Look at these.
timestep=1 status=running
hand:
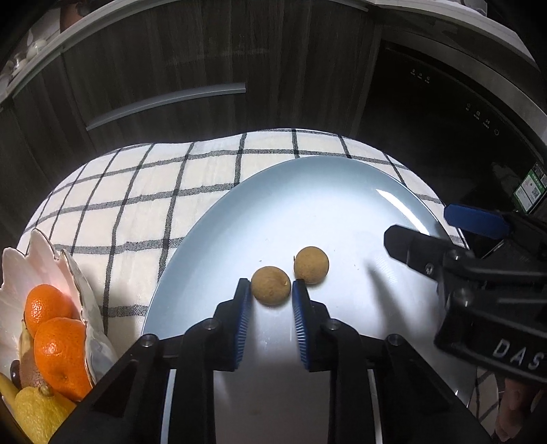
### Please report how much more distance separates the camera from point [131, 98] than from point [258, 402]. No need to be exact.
36 centimetres

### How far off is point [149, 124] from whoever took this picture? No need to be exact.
55 centimetres

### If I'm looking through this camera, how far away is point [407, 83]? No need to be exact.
36 centimetres

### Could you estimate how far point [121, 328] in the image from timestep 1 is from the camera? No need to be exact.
11 centimetres

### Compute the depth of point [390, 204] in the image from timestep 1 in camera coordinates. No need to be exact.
16 centimetres

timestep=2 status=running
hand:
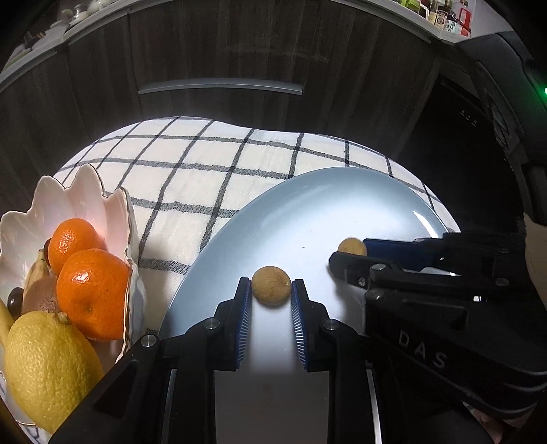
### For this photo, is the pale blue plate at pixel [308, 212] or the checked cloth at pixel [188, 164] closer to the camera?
the pale blue plate

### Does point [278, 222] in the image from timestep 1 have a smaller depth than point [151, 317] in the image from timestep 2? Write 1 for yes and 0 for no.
0

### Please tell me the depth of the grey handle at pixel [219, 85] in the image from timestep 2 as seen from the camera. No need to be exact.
54 centimetres

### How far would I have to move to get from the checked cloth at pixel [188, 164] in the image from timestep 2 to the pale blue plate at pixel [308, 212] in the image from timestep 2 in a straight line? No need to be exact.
13 centimetres

